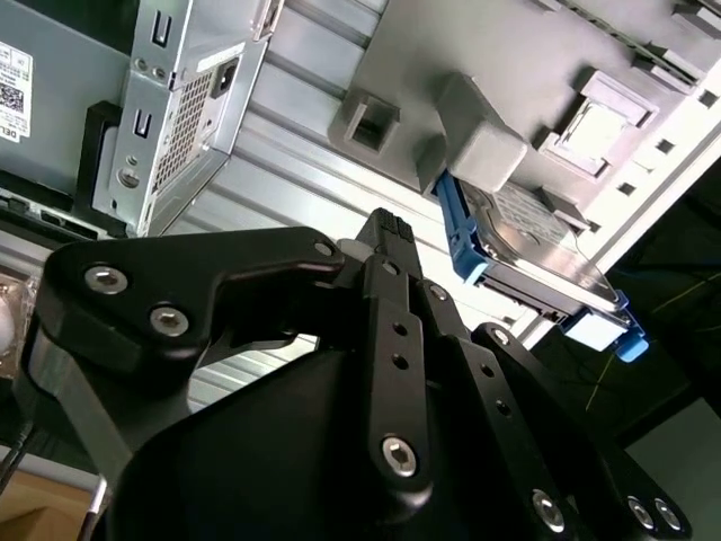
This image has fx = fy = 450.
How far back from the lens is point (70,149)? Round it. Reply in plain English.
In camera coordinates, point (70,149) has a depth of 20 centimetres.
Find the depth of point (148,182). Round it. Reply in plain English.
In camera coordinates, point (148,182) has a depth of 19 centimetres.
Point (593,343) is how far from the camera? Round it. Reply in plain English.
Point (593,343) has a depth from the camera of 25 centimetres.
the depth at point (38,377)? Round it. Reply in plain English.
As far as I can tell, point (38,377) is 8 centimetres from the camera.
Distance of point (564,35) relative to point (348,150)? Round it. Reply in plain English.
The direct distance between point (348,150) and point (564,35) works out to 17 centimetres.
